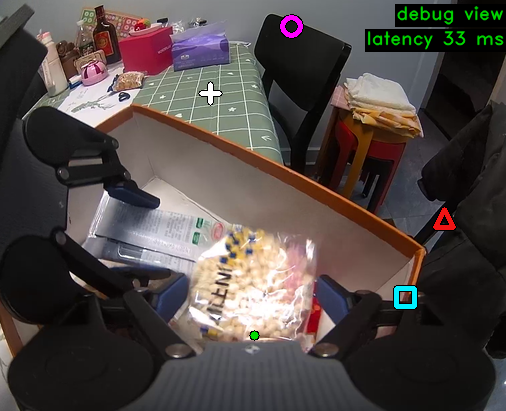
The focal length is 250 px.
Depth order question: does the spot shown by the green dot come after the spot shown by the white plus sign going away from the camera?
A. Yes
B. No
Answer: B.
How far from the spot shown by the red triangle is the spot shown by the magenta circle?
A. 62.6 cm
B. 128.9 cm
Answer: A.
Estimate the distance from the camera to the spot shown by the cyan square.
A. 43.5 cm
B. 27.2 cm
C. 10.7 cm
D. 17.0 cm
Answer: C.
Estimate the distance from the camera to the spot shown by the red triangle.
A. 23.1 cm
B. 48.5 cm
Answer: B.
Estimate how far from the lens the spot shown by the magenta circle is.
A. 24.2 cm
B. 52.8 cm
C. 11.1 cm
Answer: B.
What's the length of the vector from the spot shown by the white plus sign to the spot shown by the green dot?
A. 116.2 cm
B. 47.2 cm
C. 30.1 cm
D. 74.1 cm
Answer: B.
